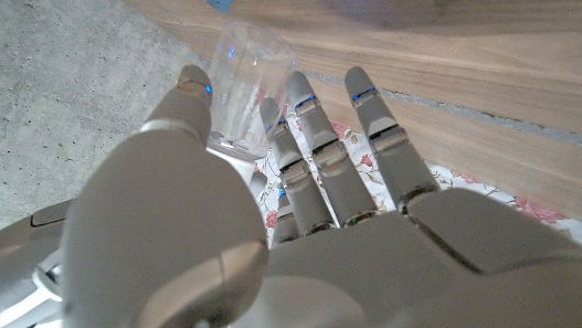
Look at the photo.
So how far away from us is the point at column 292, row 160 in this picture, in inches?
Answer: Roughly 5.7 inches
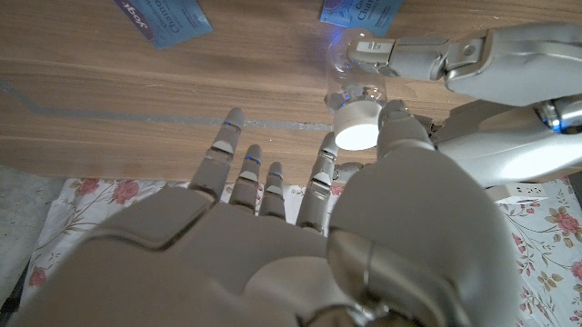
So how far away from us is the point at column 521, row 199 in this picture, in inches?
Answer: Roughly 25.5 inches
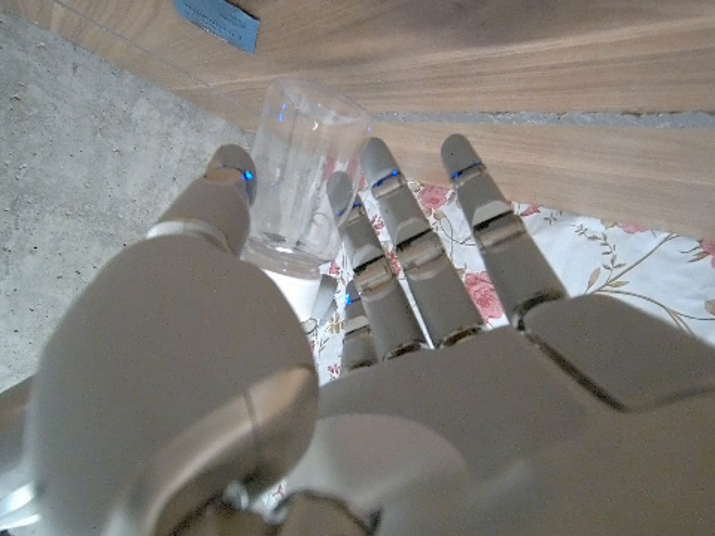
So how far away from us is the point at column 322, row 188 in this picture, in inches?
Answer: Roughly 5.3 inches
